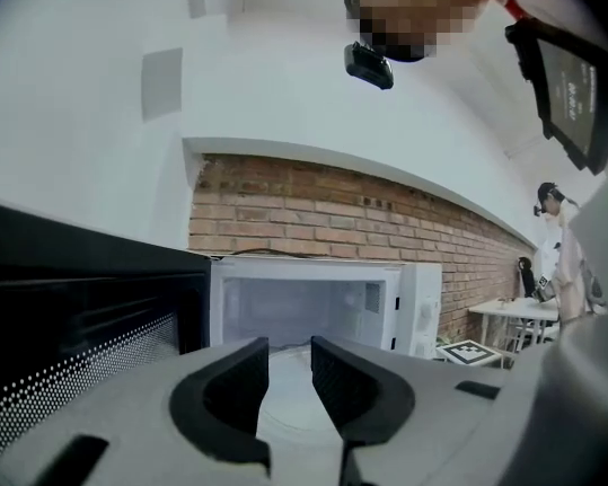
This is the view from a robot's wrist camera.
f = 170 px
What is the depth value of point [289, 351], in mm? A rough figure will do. 343 millimetres
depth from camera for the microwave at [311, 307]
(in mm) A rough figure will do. 518 millimetres
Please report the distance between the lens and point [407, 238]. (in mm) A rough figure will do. 792 millimetres
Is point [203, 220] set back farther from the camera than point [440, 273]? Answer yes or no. yes
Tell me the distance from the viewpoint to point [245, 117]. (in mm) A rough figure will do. 489 millimetres
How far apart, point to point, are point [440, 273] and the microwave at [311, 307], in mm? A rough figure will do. 367 millimetres
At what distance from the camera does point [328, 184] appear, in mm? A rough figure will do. 717 millimetres
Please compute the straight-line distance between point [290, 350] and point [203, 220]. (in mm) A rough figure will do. 521 millimetres
